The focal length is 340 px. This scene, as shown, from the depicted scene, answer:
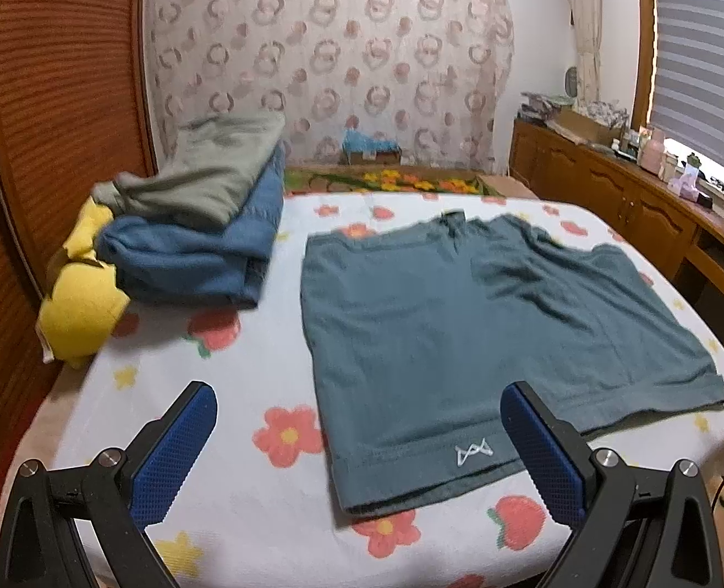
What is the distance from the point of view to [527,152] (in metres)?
1.737

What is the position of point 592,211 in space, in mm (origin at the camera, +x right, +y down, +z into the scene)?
(1075, -383, 1290)

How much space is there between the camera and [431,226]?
15.02 inches

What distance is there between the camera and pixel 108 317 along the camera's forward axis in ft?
1.294

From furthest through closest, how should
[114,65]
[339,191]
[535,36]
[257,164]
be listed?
[535,36] → [339,191] → [114,65] → [257,164]

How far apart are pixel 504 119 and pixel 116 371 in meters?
2.219

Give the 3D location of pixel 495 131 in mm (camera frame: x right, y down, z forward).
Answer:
(830, -1007, 1824)

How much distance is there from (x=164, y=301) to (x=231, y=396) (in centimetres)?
11.1

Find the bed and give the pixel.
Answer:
(256, 545)

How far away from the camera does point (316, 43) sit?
1.439m

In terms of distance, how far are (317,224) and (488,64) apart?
6.207 feet

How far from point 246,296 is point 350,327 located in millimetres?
87

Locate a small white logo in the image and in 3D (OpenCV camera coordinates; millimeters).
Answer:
(473,455), at (62, 90, 167)

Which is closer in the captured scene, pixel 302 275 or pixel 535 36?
pixel 302 275

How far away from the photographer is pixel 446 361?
22.4 cm

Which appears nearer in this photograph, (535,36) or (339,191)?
(339,191)

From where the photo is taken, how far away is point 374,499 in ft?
0.477

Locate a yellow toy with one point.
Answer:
[85,308]

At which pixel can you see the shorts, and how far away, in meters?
(476, 330), 0.248 meters

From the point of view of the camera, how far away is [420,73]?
1591 millimetres

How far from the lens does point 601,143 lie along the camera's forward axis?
4.111ft
